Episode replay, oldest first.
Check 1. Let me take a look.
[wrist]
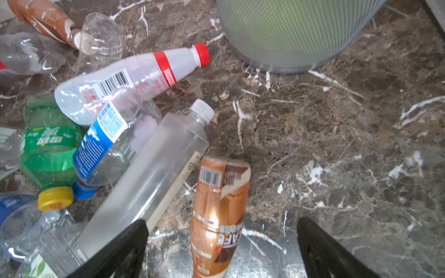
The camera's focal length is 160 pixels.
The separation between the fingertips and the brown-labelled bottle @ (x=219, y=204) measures 0.058 metres.
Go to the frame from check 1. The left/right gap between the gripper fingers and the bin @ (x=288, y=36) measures 0.077 metres right.
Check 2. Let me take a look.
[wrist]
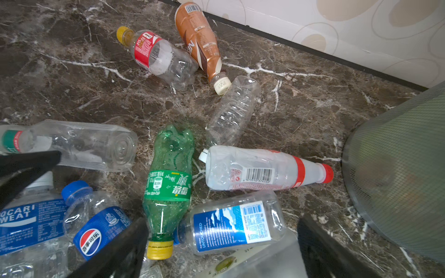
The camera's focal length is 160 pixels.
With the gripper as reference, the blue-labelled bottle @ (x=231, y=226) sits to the right.
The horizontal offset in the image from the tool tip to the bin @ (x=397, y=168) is 0.230 metres right.
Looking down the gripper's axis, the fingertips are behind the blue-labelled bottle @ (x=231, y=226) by 0.061 metres.
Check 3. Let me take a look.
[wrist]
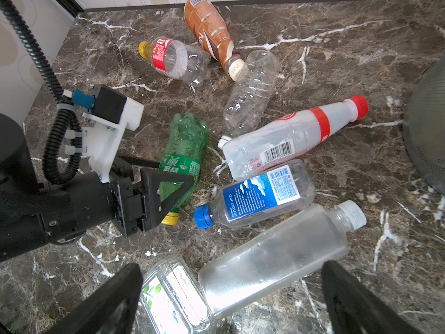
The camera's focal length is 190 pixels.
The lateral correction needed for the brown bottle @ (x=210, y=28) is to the left.
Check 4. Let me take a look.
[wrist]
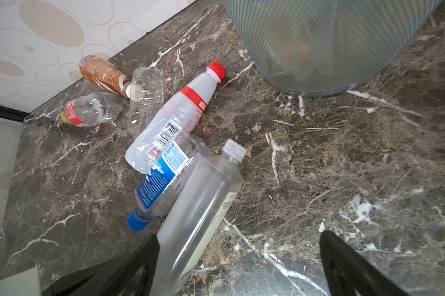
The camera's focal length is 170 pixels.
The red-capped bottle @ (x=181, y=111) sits 0.209 metres from the gripper's fingertips.
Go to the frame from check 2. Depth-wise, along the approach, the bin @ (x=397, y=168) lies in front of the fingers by 0.100 metres.
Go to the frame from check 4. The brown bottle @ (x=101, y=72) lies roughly 0.433 metres from the fingertips.
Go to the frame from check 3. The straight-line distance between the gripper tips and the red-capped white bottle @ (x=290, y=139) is 0.184 metres.
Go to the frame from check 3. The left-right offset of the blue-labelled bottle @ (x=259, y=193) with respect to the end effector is 0.037 metres right.
